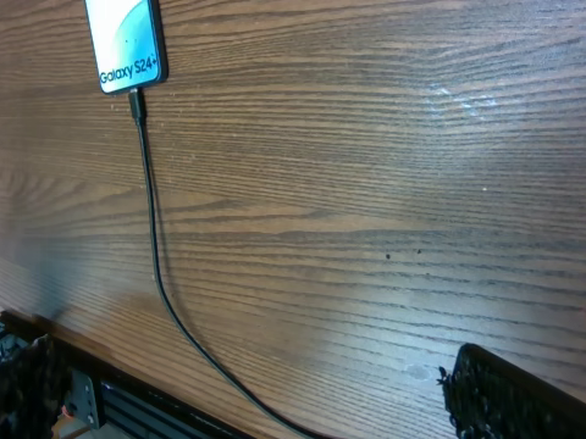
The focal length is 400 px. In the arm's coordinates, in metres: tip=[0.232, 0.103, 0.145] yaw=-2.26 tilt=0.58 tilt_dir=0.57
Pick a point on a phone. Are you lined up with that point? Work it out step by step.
Phone: at (126, 32)
Spot straight below the gripper: (410, 218)
Offset right in the picture ≈ -0.215 m
Offset up in the picture ≈ 0.117 m
Picture right, in the arm's axes = (cos(yaw), sin(yaw)) = (cos(-2.26), sin(-2.26)) = (-0.636, -0.772)
Picture up, in the arm's axes = (-sin(yaw), cos(yaw)) = (0.772, -0.636)
Move = offset right * picture right + offset up * picture up = -0.215 * (-0.636, -0.772) + 0.117 * (0.772, -0.636) = (0.227, 0.092) m
Goal = tip + move = (0.232, 0.103) + (0.227, 0.092) = (0.459, 0.195) m
Distance to move = sqrt(0.227^2 + 0.092^2) = 0.245 m
Lined up (within 0.02 m)? 0.245 >= 0.02, so no
